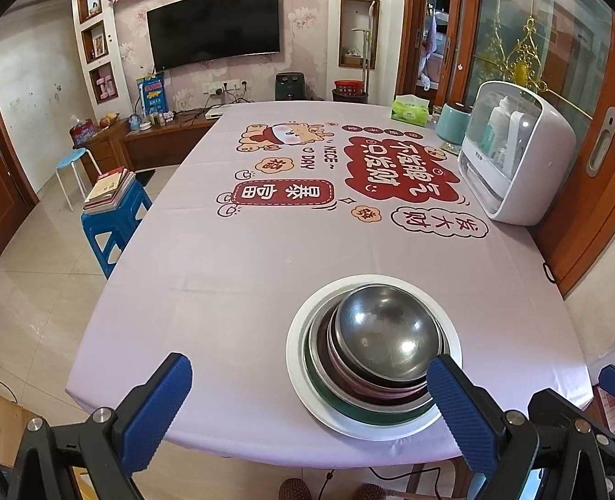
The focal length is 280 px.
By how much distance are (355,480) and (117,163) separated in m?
2.70

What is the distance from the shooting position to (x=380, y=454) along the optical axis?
0.24 m

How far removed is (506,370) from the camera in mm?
300

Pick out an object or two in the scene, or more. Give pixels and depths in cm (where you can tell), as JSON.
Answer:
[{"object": "dark green plate", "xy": [330, 399], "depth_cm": 24.2}, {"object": "steel bowl", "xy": [388, 332], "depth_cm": 24.9}, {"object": "white countertop appliance", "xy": [517, 158], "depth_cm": 41.4}, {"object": "table", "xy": [216, 286], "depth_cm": 40.3}, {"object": "white plate", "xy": [299, 332]}]

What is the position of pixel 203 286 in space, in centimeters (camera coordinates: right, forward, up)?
(-15.8, 40.3, -5.4)

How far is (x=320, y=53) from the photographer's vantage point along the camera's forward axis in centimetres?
180.9

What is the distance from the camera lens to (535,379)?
283mm

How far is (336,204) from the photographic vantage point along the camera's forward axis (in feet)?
1.77

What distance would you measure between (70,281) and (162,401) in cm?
194.1

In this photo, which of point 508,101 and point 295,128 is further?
point 295,128

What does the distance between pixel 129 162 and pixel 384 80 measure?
7.320 feet

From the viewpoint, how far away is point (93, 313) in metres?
0.36

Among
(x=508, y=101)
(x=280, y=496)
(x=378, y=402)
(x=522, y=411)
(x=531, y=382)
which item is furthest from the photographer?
(x=280, y=496)

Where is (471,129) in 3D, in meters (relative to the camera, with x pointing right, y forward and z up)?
(0.402, 0.568, 0.309)

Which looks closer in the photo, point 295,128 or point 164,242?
point 164,242

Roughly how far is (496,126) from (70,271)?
224.1 cm

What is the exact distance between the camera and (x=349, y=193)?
568mm

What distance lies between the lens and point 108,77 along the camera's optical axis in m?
1.73
